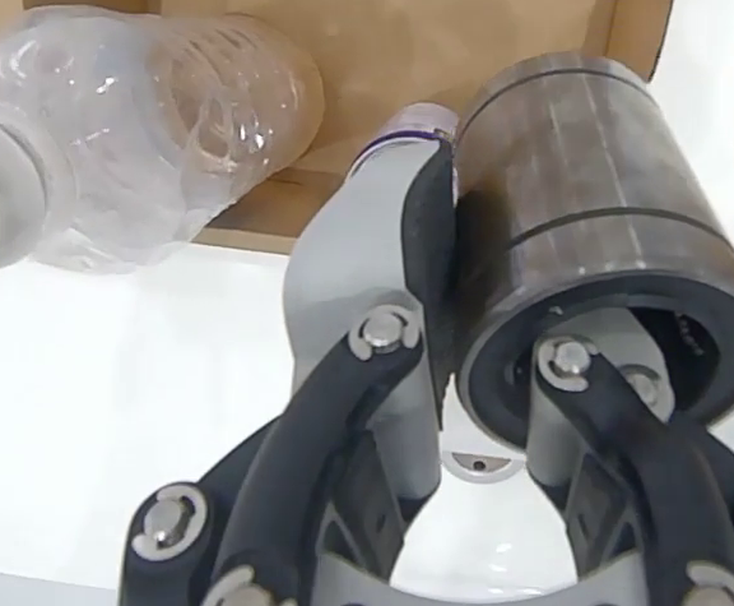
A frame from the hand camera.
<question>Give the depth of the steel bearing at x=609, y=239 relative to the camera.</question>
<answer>About 3.9 inches.</answer>
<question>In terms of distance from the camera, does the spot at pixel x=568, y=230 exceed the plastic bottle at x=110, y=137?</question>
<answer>No</answer>
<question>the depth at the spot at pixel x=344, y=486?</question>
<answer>About 3.5 inches from the camera.</answer>
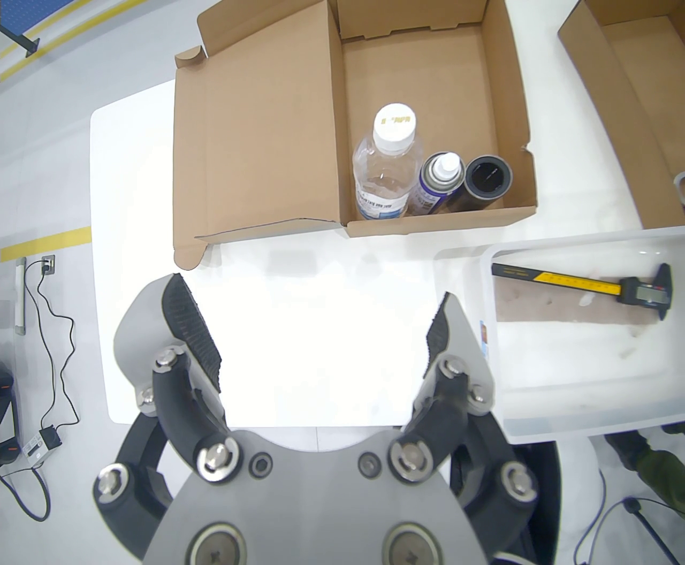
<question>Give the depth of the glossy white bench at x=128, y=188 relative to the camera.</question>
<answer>About 17.3 inches.</answer>
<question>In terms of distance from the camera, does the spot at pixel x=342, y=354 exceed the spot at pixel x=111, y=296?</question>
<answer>No</answer>
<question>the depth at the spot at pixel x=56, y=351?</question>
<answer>About 54.3 inches from the camera.</answer>
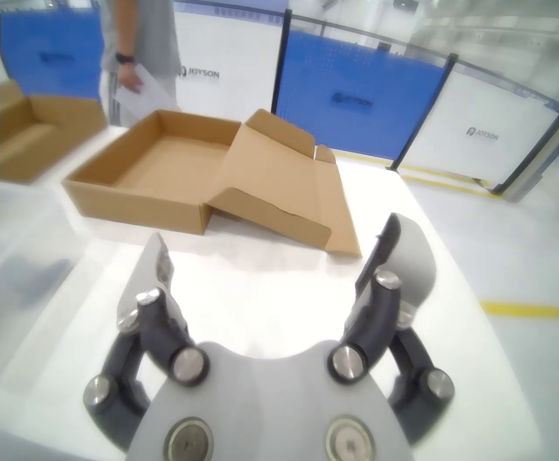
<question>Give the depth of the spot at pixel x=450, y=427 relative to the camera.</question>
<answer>About 8.0 inches.</answer>
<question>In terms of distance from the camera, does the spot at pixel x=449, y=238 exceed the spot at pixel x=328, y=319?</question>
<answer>Yes</answer>
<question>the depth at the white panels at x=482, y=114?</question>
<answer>About 81.8 inches from the camera.</answer>
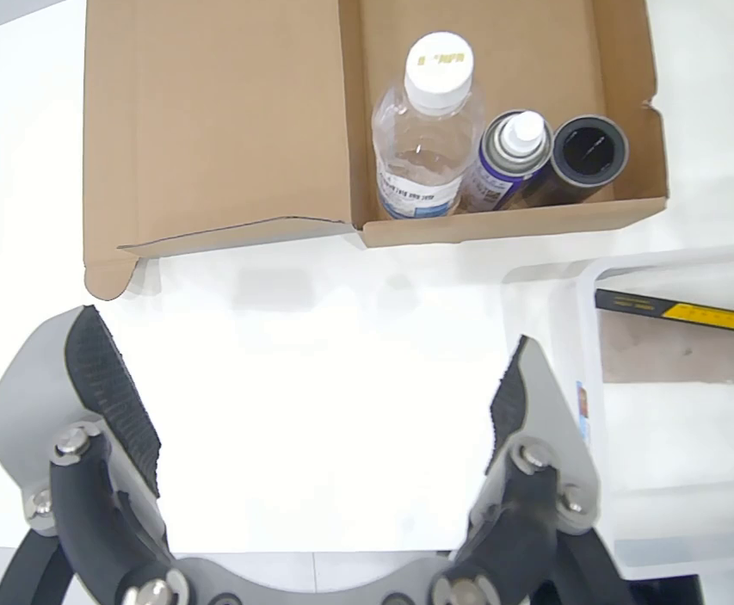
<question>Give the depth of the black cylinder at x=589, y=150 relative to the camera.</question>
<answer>About 12.0 inches.</answer>
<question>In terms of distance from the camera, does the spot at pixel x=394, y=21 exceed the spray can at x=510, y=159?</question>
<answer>Yes</answer>
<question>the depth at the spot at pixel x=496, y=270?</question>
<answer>About 14.3 inches from the camera.</answer>
